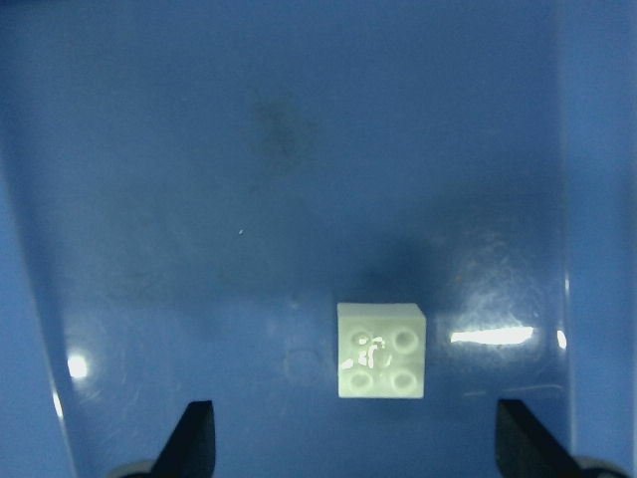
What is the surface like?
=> It is a smooth, shiny blue surface with raised edges, like a tray or bin.
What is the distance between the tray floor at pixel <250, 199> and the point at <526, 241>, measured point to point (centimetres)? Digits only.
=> 11.1
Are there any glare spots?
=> Yes, bright reflections of light show on the shiny surface.
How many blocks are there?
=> There is one block.
